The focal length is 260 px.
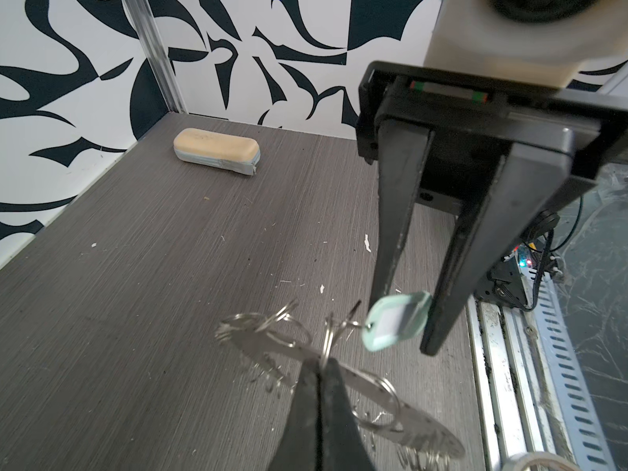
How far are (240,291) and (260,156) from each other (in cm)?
31.0

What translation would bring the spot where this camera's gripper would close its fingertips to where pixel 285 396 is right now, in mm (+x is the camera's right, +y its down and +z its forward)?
(-34, 130, 222)

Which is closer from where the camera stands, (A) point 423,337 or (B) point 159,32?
(A) point 423,337

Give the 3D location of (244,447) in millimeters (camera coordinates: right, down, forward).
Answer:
(-74, 212, 292)

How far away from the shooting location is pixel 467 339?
0.355 m

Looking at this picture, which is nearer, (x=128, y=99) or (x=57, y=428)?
(x=57, y=428)

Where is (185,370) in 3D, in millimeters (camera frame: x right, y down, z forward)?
(-160, 156, 336)

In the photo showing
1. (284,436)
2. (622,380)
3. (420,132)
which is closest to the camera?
(284,436)

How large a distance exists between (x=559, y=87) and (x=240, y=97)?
0.720m

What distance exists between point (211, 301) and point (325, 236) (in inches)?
8.00

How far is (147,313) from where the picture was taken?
1.239 feet

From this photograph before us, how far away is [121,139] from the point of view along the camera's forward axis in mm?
608

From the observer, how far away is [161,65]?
0.651 m

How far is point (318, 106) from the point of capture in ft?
2.138

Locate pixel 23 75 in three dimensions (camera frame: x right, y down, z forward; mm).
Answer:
(-474, -244, 426)

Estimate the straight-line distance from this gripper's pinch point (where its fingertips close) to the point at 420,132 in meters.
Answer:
0.095

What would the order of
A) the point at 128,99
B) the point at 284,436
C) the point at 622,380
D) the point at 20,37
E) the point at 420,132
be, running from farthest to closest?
the point at 128,99, the point at 20,37, the point at 622,380, the point at 420,132, the point at 284,436

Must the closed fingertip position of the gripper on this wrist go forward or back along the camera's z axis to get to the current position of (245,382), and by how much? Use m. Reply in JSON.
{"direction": "forward", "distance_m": 0.232}

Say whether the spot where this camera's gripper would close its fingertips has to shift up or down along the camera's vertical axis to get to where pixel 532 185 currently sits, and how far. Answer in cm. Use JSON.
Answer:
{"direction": "up", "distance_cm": 6.3}

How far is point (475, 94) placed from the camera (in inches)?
3.98

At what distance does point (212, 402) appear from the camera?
316mm

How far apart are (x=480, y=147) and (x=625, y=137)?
0.044 meters

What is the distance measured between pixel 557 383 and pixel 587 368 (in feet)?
0.164

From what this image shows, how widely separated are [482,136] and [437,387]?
12.58 inches

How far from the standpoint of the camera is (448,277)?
0.358 feet

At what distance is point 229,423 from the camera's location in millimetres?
304
